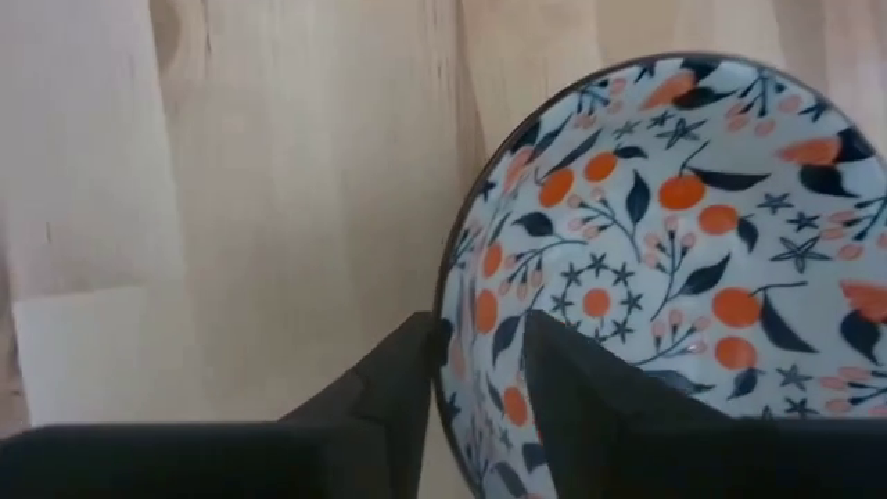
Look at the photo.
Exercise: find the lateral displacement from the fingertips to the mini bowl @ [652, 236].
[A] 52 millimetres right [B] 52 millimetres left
[A] 52 millimetres right
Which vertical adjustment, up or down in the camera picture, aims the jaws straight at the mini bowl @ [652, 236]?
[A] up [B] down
[A] up
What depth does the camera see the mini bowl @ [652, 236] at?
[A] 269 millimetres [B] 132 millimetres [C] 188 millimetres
[B] 132 millimetres
